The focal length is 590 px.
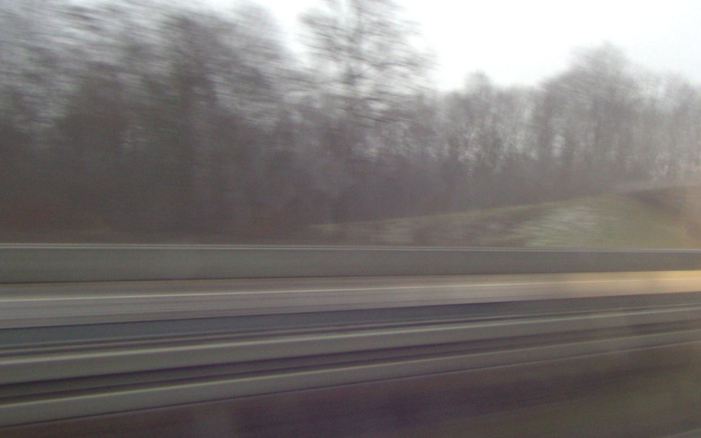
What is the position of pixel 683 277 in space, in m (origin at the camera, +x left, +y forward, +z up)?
(-3.55, 6.08, -0.59)

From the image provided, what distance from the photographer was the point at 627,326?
508 centimetres

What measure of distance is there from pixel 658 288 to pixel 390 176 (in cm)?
4775

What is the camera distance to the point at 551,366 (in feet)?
16.8

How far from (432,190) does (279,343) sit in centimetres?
7568

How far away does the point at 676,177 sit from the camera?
44984 millimetres

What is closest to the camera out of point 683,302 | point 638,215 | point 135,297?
point 135,297

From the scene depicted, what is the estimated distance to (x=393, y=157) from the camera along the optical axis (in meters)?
49.5

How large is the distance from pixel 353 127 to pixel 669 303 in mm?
46442

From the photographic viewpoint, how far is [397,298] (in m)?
4.67

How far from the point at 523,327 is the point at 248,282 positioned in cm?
212

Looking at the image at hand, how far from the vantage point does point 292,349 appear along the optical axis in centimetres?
353

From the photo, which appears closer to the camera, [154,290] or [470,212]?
[154,290]

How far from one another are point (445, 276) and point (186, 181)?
31.4 metres

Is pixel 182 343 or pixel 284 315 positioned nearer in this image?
pixel 182 343

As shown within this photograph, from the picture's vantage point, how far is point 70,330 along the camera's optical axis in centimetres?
374

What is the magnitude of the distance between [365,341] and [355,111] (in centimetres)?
5314

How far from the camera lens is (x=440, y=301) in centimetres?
508

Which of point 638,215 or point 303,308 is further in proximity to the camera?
point 638,215

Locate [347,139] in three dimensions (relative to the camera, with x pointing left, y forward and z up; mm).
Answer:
(283, 55133, 7162)

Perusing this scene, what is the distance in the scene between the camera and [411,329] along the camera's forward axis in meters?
3.93

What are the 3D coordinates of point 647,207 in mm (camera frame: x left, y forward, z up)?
(-24089, 46467, 925)

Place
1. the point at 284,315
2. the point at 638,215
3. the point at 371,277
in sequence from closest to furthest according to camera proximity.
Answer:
the point at 371,277 → the point at 284,315 → the point at 638,215
